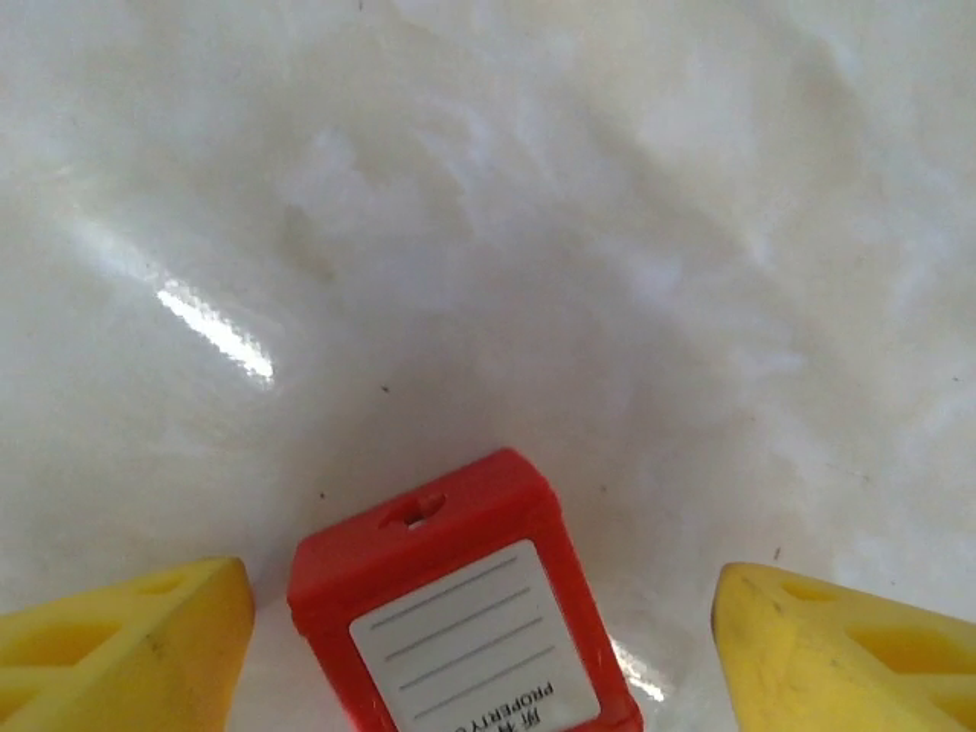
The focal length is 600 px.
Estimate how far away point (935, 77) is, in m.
0.110
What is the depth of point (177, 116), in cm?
8.7
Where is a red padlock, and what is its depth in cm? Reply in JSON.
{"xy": [446, 610], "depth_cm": 8.1}
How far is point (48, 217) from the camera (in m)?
0.085
